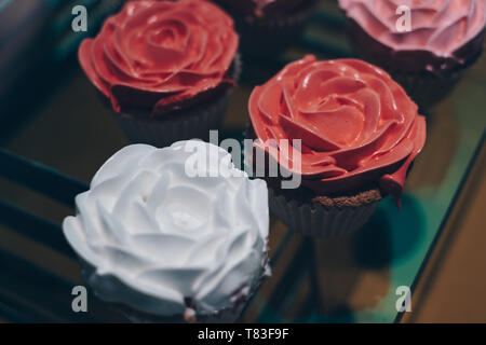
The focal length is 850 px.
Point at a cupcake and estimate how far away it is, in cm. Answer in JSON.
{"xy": [173, 233], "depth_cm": 29.9}
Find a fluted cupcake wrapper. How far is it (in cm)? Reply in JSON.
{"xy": [177, 318], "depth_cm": 30.3}
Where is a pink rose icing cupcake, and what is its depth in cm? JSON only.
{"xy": [335, 141], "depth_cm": 33.5}
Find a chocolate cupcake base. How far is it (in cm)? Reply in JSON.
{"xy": [179, 119], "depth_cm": 36.4}
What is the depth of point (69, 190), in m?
0.353
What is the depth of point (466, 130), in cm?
41.8
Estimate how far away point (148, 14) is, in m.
0.382
